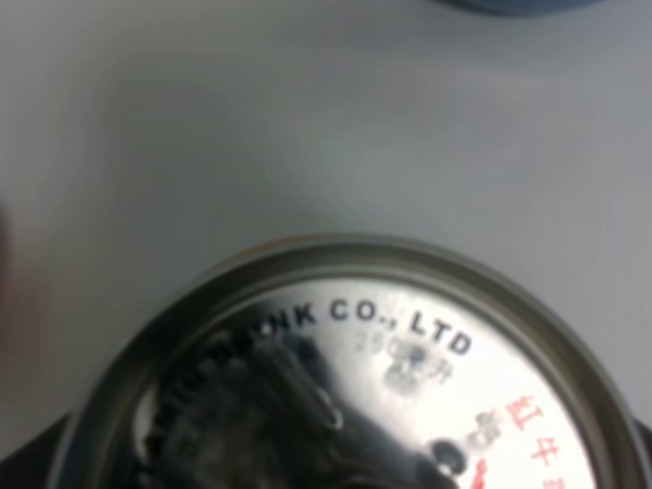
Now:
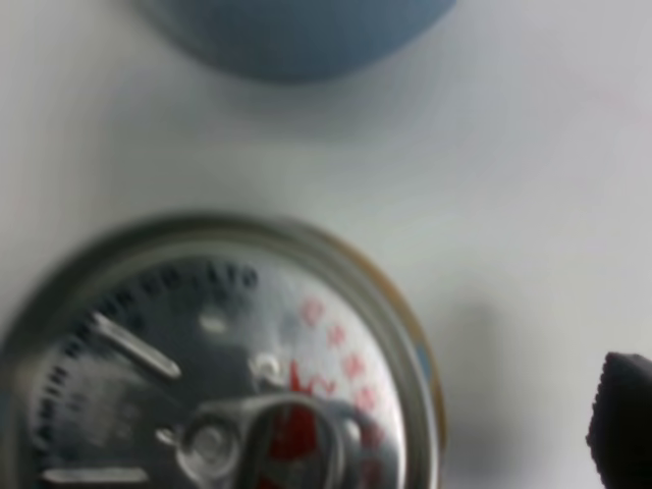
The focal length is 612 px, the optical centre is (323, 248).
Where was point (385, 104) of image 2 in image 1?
[576, 40]
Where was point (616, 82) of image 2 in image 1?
out of view
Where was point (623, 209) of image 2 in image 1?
out of view
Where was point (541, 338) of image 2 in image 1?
out of view
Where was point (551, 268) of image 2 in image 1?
out of view
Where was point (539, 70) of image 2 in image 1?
out of view
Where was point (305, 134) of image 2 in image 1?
[497, 56]
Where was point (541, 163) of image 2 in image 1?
out of view
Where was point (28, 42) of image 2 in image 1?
out of view
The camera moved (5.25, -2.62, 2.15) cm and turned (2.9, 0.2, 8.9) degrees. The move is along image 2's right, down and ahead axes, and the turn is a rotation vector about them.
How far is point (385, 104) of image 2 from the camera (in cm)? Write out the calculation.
Same point in image 1: (576, 40)
Lens distortion: small
With the camera's turn undone = (576, 40) rotated by (-2.9, -0.2, -8.9) degrees = (537, 39)
Shift in x = 537 − 385 = 152 px
Pixels from centre = 537 − 323 = 214 px
Depth = (focal length × move right − pixels from centre × move ahead) ÷ shift = (612 × 5.25 − 214 × 2.15) ÷ 152 = (3213 − 460.1) ÷ 152 = 2752.9 ÷ 152 = 18.1 cm
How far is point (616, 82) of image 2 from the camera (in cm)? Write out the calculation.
Same point in image 1: out of view, so can't triangulate
Depth ≈ 18.1 cm
